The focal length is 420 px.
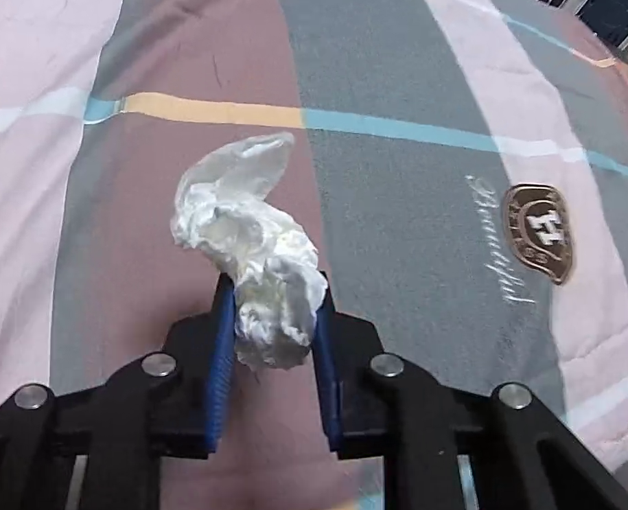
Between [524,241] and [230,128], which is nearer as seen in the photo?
[230,128]

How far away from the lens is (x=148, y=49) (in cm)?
20.5

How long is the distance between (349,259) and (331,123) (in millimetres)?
83

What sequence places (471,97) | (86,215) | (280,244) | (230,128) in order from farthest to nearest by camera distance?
1. (471,97)
2. (230,128)
3. (86,215)
4. (280,244)

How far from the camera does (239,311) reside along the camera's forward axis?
0.099 m

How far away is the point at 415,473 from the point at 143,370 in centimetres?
5.3

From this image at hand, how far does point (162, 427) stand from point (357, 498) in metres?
0.126

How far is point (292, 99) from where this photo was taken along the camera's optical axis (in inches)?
9.01

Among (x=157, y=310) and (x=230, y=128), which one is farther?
(x=230, y=128)

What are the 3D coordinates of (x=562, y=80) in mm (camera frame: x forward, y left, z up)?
(388, -288, 180)

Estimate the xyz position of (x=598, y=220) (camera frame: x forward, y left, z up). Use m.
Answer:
(0.302, -0.245, 0.017)

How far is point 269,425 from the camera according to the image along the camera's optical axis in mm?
159

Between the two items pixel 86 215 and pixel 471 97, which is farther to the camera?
pixel 471 97

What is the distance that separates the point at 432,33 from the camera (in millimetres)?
317

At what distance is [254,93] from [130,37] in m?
0.082

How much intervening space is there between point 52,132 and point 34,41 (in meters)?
0.073

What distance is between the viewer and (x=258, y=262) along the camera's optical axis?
97mm

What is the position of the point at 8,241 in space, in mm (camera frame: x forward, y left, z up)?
(142, 126, 0)

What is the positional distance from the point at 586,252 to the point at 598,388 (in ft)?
0.341

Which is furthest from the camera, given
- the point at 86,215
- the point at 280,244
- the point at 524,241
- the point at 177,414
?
the point at 524,241

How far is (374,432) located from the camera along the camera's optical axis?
0.235ft

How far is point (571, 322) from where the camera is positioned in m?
0.243

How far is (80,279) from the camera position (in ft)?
0.497
